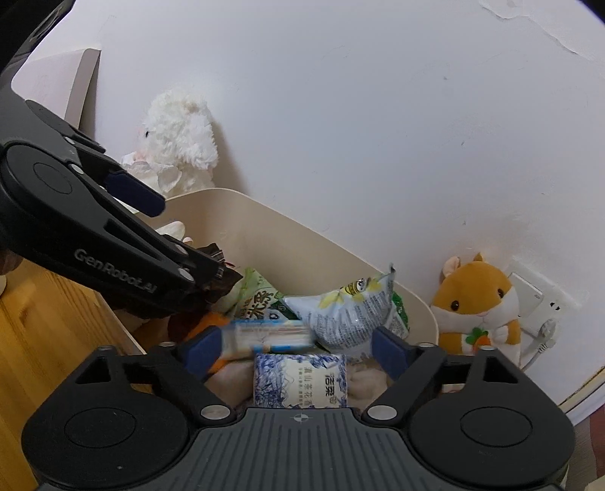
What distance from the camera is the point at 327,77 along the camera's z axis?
0.867ft

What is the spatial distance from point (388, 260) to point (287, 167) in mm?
171

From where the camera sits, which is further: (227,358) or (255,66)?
(255,66)

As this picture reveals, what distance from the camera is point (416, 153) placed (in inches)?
10.89

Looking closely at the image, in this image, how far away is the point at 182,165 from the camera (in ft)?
0.949

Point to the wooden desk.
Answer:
(45, 340)

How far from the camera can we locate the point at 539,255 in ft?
0.895

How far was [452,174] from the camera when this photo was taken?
273 millimetres

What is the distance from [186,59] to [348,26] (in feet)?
0.728

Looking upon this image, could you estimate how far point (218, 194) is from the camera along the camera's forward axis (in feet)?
1.002

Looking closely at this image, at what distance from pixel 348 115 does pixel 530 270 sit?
0.296m

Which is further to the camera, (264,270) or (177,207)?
(264,270)

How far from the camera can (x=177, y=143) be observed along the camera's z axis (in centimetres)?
27.3

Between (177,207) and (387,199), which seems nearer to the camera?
(177,207)

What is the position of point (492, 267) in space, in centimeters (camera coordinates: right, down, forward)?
(21.7, -0.5, 27.5)

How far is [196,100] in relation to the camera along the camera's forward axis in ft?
0.905

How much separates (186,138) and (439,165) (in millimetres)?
275

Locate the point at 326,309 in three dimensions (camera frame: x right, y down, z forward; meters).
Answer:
(0.020, 0.029, 0.214)
